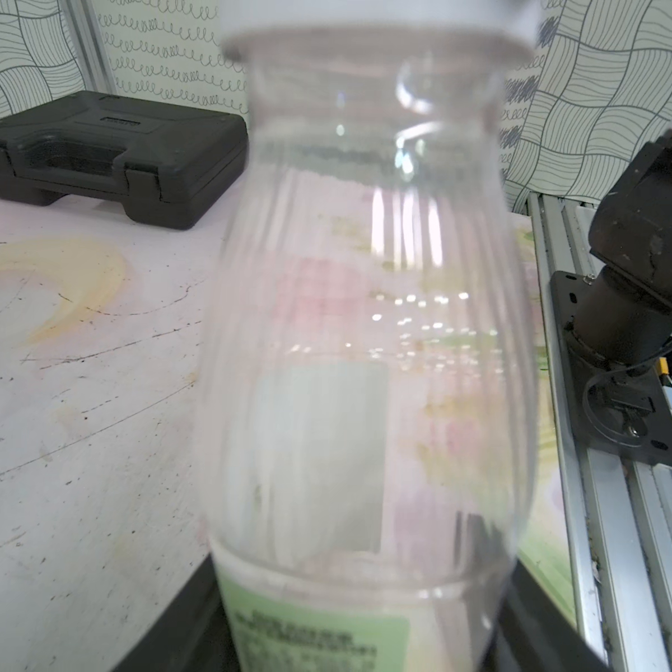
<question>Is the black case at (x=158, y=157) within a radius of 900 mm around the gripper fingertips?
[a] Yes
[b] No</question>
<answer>a</answer>
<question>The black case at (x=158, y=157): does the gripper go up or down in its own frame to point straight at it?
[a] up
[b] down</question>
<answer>a</answer>
